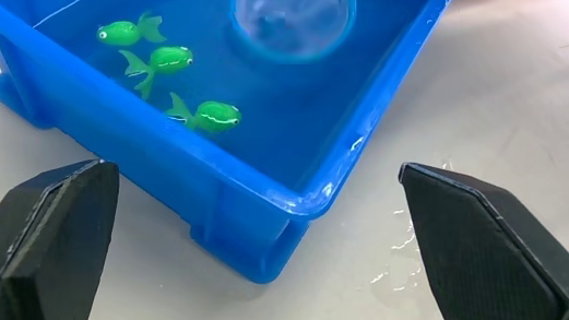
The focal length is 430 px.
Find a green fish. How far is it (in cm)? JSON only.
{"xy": [214, 116], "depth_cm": 21.9}
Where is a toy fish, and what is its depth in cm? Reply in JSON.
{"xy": [122, 32], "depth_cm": 23.8}
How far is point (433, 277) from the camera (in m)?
0.085
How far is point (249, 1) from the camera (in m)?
0.256
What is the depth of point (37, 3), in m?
0.219
